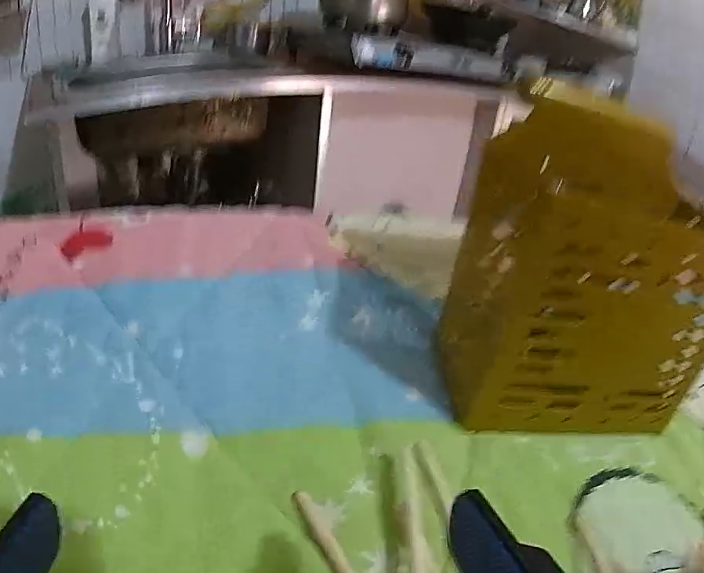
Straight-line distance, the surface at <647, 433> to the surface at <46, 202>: 54 inches.
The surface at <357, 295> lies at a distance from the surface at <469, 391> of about 4 inches.
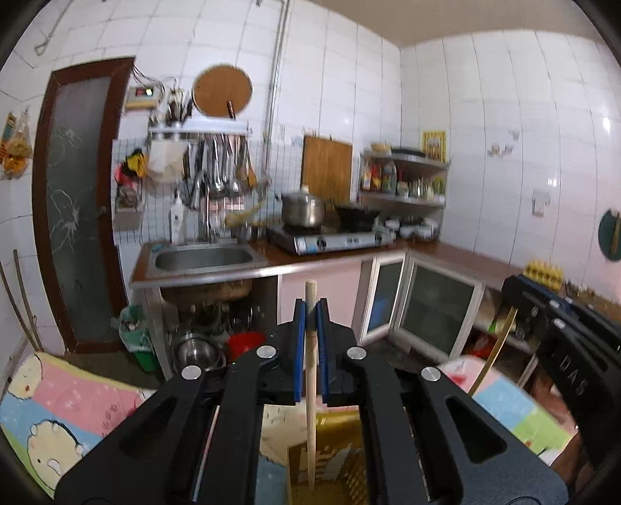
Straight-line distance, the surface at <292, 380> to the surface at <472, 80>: 90 inches.
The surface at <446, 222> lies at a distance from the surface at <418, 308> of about 31 inches.
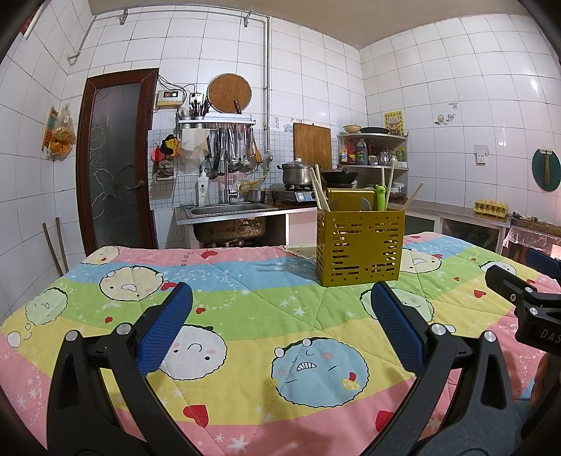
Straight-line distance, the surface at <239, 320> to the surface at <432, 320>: 10 inches.
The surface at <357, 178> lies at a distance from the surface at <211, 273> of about 85 inches.
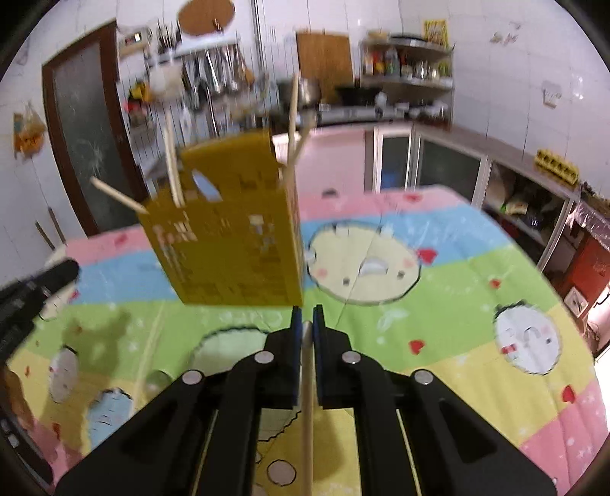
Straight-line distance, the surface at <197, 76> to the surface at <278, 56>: 22 inches.
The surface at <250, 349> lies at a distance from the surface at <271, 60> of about 65 inches.
